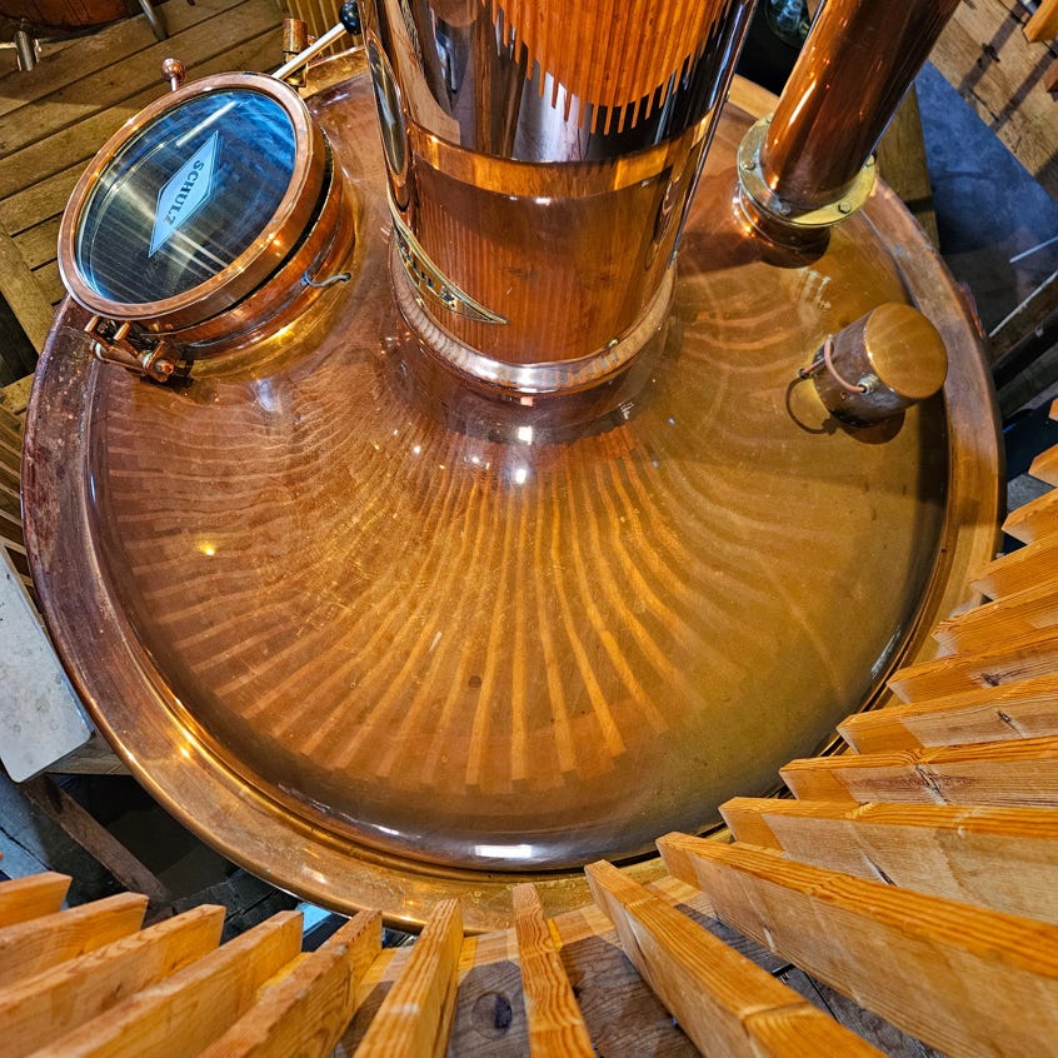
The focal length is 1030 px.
i need the depth for the curved copper rim at column 413, row 882
(Unit: metres) No need to be exact. Tell me briefly.
Roughly 1.7m.
What depth would a depth sensor at the camera report for the point at column 164, row 720? (Unit: metres) No need to be exact. Answer in a sentence.
It's about 1.8m away.
Work out how far the blue tinted glass is from the camera's viewpoint. (Unit: metres) No need to be exact. Tell me briefly.
1.8m, roughly.
Estimate the distance between the camera and the copper pot lid at column 497, row 562. (Unit: metres) No need to be exact. Tell me briefly.
Around 1.7m.
Is the point at column 419, row 859 at less than 3m from the camera?
Yes.
is the camera less than 1m away from the point at column 765, row 477
No.
Please tell me the depth of the point at column 334, row 544 as seen from the camera. (Unit: metres) No need to be exact. Tell me briefly.
1.7m or so.
